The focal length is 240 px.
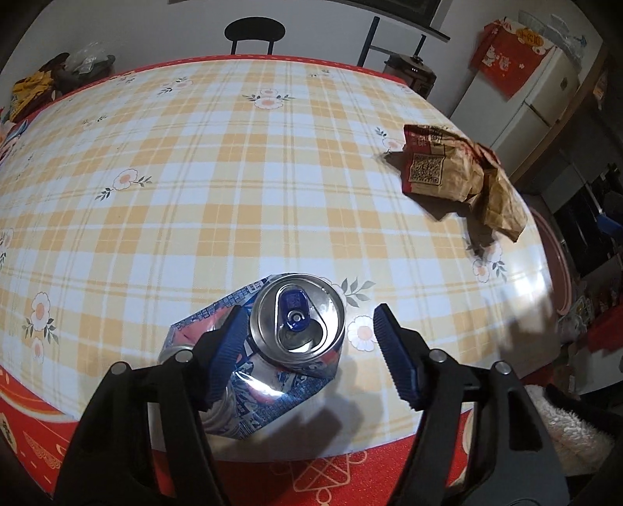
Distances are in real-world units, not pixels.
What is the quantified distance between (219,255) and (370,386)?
145 millimetres

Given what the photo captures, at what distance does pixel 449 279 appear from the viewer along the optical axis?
0.648 ft

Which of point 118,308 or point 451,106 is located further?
point 451,106

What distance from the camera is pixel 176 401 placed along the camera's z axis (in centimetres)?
4.8

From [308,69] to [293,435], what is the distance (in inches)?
21.07

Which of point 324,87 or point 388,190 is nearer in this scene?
point 388,190

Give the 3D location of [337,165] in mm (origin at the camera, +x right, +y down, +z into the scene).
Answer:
(27, -88, 239)

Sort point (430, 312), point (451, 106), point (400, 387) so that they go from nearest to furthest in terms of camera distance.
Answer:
1. point (400, 387)
2. point (430, 312)
3. point (451, 106)

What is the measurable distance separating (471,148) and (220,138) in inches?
11.06

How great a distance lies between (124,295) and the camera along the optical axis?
0.138 metres

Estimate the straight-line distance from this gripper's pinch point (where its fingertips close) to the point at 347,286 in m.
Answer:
0.054

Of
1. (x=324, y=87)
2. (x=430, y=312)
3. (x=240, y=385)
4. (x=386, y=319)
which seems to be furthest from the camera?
(x=324, y=87)

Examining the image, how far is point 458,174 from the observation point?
0.649 feet

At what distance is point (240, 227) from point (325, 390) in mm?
136

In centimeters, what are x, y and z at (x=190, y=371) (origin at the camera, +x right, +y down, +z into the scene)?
(-3.9, 3.9, 6.3)

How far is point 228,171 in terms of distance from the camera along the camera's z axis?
0.687 ft

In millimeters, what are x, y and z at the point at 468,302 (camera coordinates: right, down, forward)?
(150, 50, 189)

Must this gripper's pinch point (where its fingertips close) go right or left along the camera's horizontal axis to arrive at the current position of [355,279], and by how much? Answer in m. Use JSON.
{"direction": "right", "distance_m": 0.034}

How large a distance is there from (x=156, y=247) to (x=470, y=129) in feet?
5.932

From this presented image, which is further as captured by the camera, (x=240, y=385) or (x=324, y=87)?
(x=324, y=87)

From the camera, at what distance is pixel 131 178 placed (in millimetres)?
187

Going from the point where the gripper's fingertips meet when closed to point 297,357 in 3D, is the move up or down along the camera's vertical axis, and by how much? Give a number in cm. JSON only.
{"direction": "down", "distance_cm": 2.3}

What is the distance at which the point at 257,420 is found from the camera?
0.386 ft

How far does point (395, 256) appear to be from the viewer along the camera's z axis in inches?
7.80

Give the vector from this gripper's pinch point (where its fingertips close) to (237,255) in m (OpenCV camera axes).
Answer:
(-0.055, -0.031, 0.042)

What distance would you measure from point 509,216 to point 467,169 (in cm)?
6.6

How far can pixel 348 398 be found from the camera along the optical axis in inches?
5.42
